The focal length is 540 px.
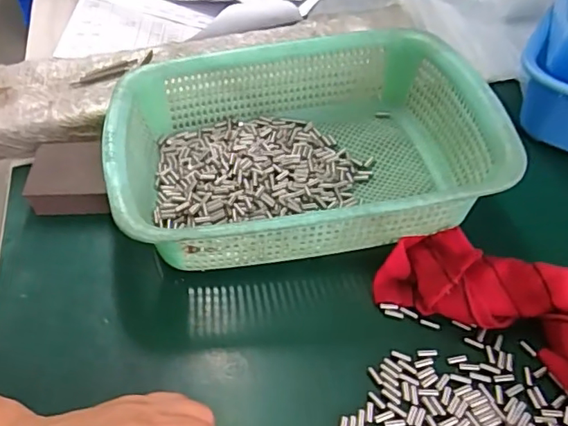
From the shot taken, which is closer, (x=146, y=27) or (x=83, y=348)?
(x=83, y=348)

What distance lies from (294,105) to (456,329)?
0.868 feet

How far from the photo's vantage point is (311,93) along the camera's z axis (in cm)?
54.1

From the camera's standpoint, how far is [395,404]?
355 millimetres

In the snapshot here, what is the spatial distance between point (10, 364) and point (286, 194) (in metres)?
0.24

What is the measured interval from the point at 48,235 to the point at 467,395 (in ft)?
1.13

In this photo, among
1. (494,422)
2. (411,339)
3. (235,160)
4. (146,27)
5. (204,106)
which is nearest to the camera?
(494,422)

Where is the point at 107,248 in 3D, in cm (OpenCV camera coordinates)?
(-14.7, 2.9, 43.7)

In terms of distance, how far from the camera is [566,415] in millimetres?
356

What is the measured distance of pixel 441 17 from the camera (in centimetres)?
71.3

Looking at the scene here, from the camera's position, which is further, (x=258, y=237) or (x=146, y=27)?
(x=146, y=27)

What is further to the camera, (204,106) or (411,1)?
(411,1)

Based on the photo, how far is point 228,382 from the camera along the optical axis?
0.36 meters

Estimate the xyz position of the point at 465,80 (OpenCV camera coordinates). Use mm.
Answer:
(148, -108, 474)

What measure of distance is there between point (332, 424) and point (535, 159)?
0.35 metres

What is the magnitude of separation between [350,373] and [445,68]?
279mm

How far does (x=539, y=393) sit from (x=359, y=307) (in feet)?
0.42

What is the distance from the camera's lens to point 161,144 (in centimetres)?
51.1

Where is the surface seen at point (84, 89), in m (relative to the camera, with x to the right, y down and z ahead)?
(-0.194, -0.120, 0.520)

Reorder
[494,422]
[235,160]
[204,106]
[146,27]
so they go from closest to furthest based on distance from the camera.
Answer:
[494,422] → [235,160] → [204,106] → [146,27]

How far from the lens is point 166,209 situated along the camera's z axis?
44.9 centimetres

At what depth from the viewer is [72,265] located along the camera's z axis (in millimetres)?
422

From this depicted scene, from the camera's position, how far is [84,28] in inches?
26.08
